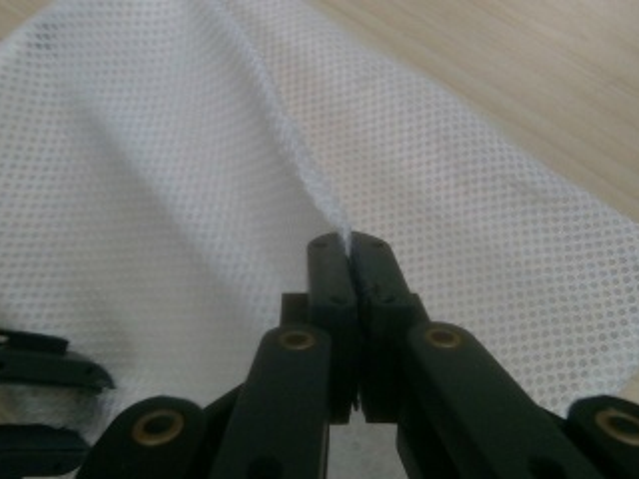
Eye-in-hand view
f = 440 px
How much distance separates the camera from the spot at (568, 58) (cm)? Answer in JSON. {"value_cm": 20.2}
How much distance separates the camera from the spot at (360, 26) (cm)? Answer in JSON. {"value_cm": 20.9}
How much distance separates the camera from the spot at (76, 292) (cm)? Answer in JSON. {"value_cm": 16.8}
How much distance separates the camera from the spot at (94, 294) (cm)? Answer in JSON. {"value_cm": 16.9}
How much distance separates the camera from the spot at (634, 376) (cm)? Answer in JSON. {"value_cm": 16.6}
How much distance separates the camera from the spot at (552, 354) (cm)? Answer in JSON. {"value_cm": 16.0}
